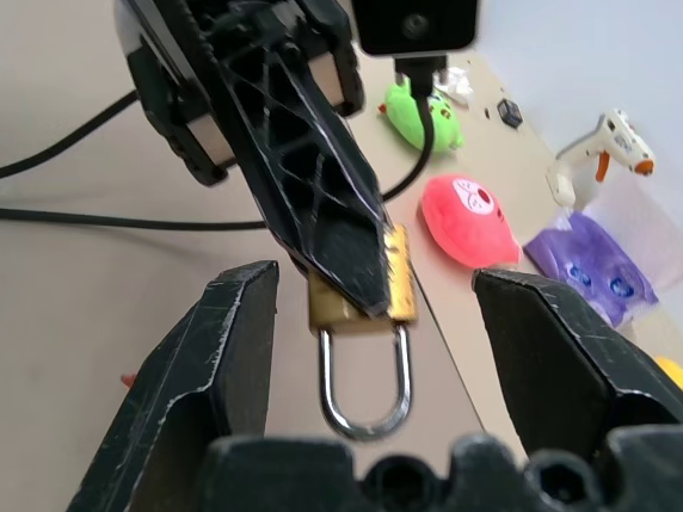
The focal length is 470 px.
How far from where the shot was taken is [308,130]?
114 mm

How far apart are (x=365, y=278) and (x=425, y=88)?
0.11 metres

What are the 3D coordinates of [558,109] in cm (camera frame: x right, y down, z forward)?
(33.2, -22.5, 71.1)

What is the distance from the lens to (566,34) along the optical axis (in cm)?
70.8

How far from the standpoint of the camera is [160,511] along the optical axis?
0.206 ft

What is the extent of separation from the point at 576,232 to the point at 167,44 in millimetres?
475

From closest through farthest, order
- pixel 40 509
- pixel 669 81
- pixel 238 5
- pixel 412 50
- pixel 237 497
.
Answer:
pixel 237 497 → pixel 238 5 → pixel 412 50 → pixel 40 509 → pixel 669 81

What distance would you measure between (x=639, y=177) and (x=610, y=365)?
657mm

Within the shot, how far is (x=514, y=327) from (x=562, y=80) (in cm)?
74.5

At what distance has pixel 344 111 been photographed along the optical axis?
6.69 inches

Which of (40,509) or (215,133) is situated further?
(40,509)

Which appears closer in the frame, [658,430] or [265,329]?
[658,430]

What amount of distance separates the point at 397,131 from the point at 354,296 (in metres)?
0.44

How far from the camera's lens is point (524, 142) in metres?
0.69

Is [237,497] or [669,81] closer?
[237,497]

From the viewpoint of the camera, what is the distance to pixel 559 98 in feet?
2.33

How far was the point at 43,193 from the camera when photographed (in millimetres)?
263

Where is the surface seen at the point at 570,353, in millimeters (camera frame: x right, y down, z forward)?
(33, 14, 68)

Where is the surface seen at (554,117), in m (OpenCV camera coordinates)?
(0.328, -0.213, 0.715)

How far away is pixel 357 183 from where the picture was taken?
111 millimetres

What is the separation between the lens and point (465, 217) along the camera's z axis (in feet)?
1.31

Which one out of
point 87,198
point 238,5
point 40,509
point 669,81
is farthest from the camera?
point 669,81

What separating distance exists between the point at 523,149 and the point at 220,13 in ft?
2.06
